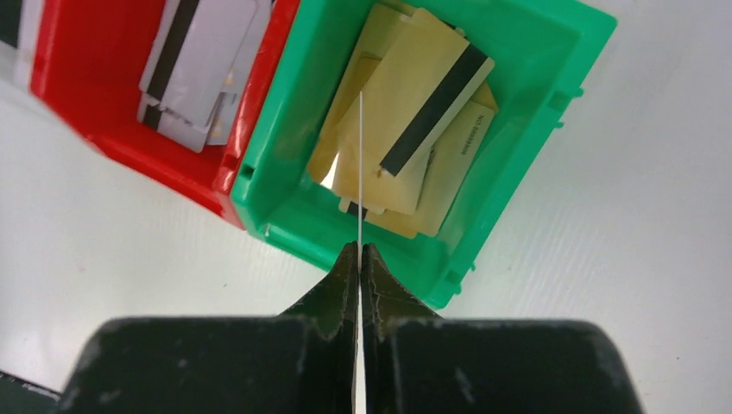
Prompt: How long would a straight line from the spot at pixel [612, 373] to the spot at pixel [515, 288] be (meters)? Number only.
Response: 0.239

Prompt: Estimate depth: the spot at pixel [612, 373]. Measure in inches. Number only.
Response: 1.2

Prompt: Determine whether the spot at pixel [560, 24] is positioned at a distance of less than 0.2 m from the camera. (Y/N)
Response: Y.

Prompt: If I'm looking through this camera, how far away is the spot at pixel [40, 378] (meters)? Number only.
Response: 0.359

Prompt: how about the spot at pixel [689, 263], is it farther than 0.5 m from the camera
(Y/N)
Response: N.

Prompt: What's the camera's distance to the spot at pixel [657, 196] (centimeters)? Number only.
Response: 22.4

